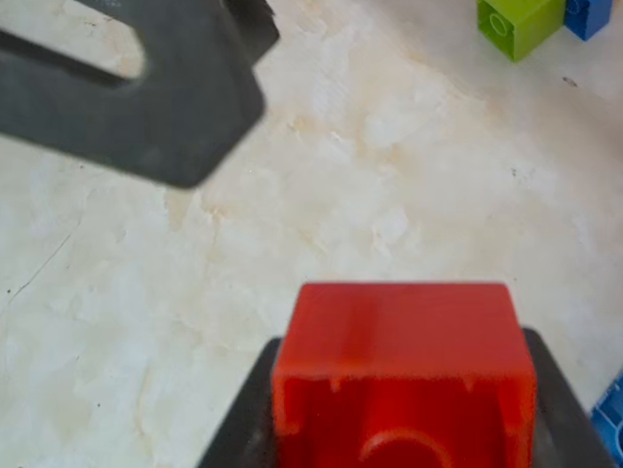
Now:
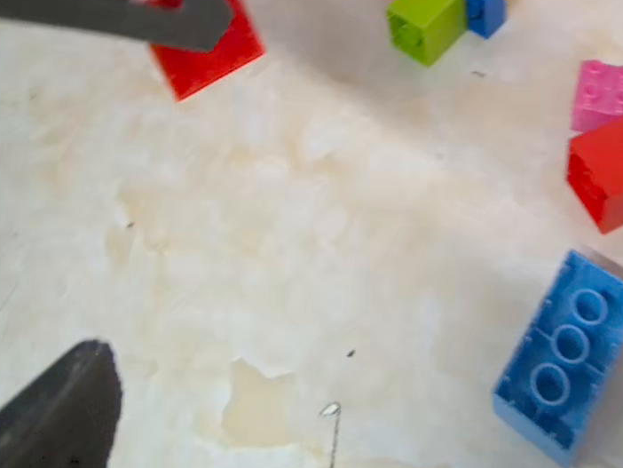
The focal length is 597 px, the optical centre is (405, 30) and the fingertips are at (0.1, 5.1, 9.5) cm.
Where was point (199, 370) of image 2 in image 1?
[242, 354]
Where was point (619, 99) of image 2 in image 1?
out of view
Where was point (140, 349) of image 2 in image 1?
[188, 317]
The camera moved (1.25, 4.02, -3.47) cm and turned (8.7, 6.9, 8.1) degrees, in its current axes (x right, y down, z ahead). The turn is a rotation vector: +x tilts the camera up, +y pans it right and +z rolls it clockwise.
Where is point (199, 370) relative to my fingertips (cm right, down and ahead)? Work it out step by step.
In image 1: (242, 354)
Lens distortion: small
With the camera's turn undone = (242, 354) rotated by (-8.7, -6.9, -8.1) degrees = (202, 529)
Shift in y = 529 − 370 = 159 px
Pixels from centre = 529 − 30 = 499 px
Depth = (focal length × move down − pixels from centre × move ahead) / shift = (597 × 4.02 − 499 × (-3.47)) / 159 = (2399.94 − (-1731.53)) / 159 = 4131.47 / 159 = 26.0 cm
Right of the camera ≈ -9.0 cm
Down from the camera ≈ 13.8 cm
Offset = (right, down, depth) − fingertips = (-9.0, 13.8, 26.0) − (0.1, 5.1, 9.5) = (-9.1, 8.7, 16.5) cm
Would closing now pinch that exact spot? no
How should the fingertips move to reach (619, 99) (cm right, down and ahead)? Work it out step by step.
In image 1: out of view, so can't triangulate
Estimated depth ≈ 30.6 cm
Right of the camera ≈ 11.0 cm
Down from the camera ≈ 3.3 cm
Offset = (right, down, depth) − fingertips = (11.0, 3.3, 30.6) − (0.1, 5.1, 9.5) = (10.9, -1.8, 21.1) cm
Would closing now pinch that exact spot? no
